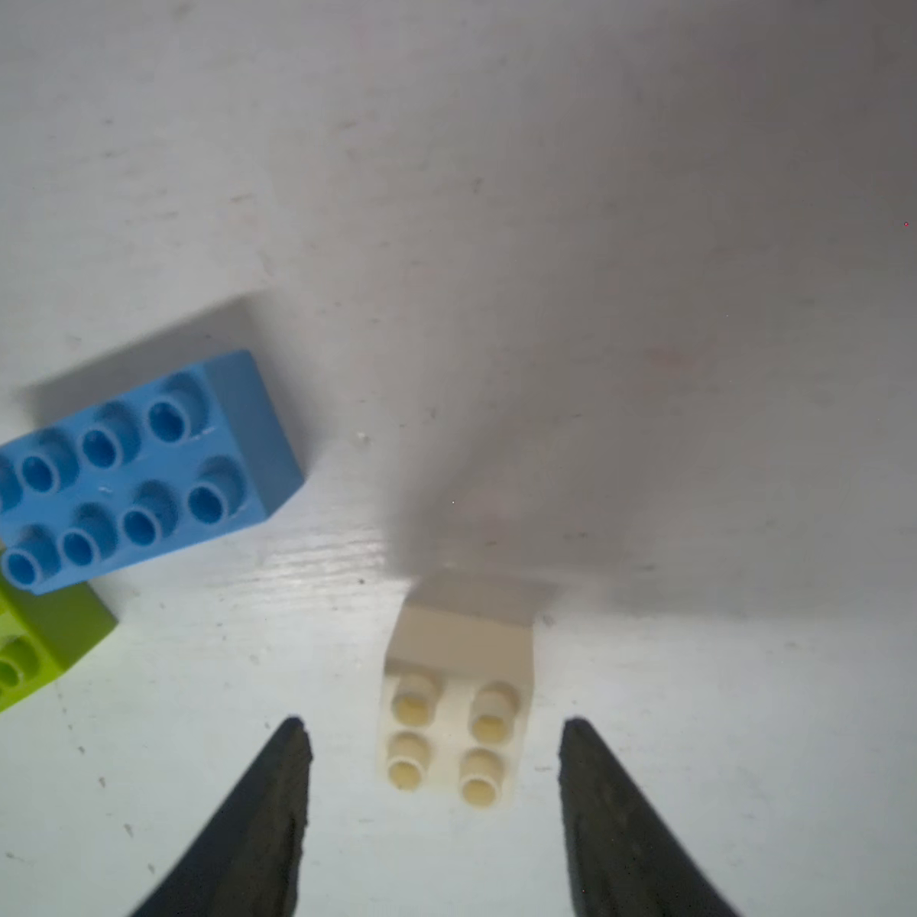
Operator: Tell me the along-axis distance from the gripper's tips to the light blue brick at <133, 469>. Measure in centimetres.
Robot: Close to 2.9 centimetres.
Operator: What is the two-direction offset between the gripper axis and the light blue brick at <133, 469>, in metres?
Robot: Shift 0.060 metres to the left and 0.039 metres up.
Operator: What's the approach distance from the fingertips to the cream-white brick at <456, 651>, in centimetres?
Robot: That'd be 2.2 centimetres.
